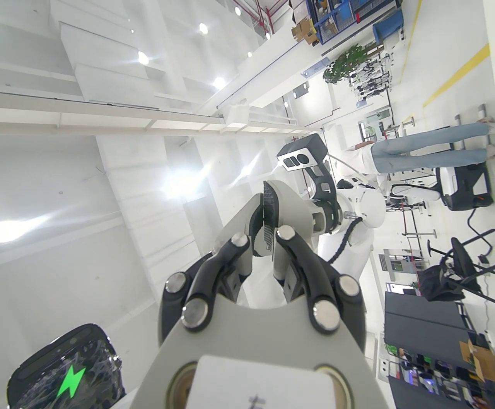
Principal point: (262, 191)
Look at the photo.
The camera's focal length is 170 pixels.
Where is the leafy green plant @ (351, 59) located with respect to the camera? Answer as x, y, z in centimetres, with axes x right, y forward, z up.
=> (230.5, 447.0, 342.4)
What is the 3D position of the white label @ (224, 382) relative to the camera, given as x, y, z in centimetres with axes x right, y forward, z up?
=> (-1.0, 4.6, -5.1)
